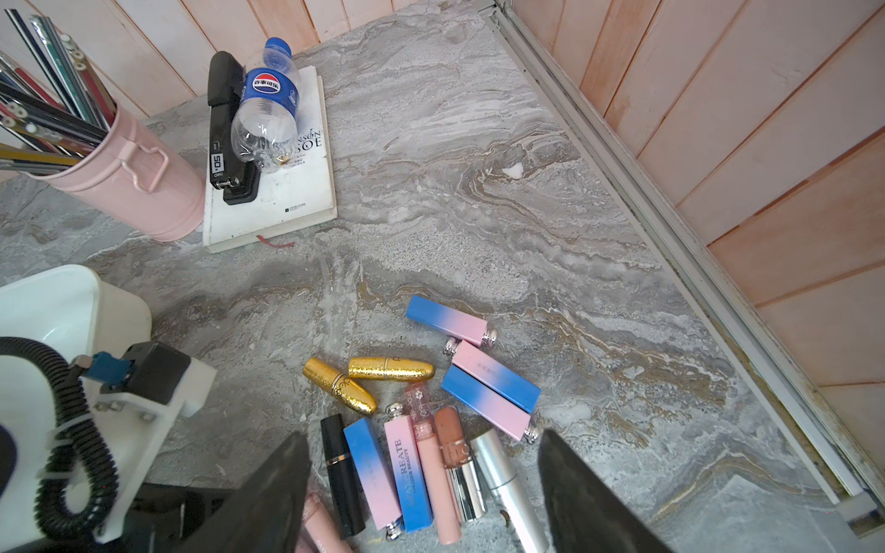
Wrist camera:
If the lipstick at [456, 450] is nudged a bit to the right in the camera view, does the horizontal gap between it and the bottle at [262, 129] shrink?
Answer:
No.
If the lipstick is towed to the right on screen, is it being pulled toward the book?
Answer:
No.
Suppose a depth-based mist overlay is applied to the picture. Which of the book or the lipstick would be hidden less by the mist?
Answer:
The lipstick.
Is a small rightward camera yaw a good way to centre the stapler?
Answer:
No.
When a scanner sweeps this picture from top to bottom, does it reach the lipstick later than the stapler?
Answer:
Yes.
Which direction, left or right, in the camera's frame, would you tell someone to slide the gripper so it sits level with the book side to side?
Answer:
Left.
